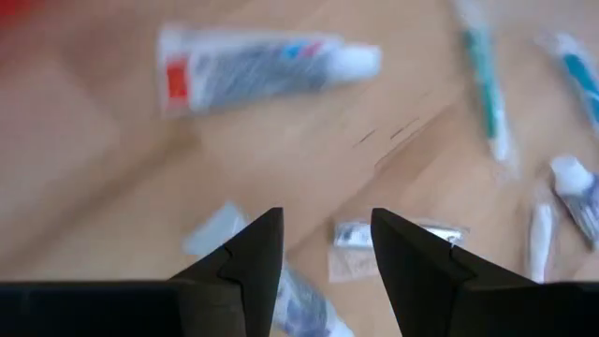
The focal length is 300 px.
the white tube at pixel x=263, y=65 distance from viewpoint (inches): 5
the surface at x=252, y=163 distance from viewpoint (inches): 6
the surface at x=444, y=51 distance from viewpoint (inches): 7
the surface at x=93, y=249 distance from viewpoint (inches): 5
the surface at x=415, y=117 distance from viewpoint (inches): 7
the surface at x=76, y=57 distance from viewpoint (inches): 5
